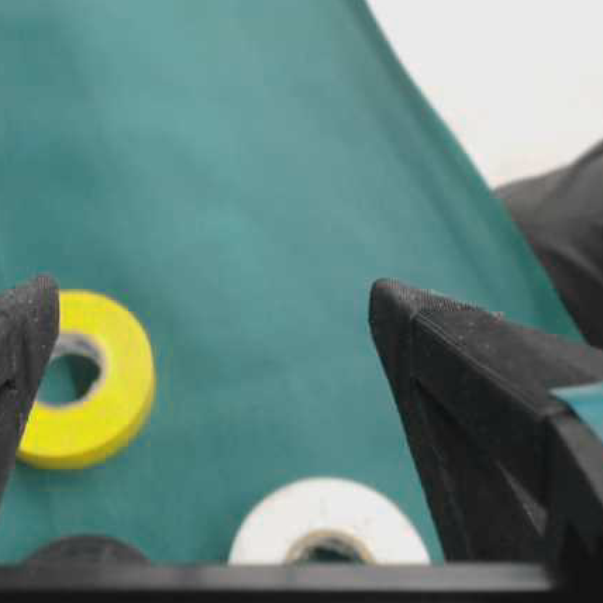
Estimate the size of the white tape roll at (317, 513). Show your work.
Real size: about 6.2 cm
Edges: (244, 520), (407, 520)
Size in the image = 407 - 244 = 163 px
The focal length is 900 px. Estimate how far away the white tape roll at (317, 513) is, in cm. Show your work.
Depth = focal length * real size / size in the image = 900 * 6.2 / 163 = 34.2 cm
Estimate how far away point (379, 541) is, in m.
0.335
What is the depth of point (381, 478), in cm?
36.7
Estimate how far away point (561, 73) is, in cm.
151.1
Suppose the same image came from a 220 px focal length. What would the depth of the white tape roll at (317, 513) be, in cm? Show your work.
Depth = focal length * real size / size in the image = 220 * 6.2 / 163 = 8.4 cm
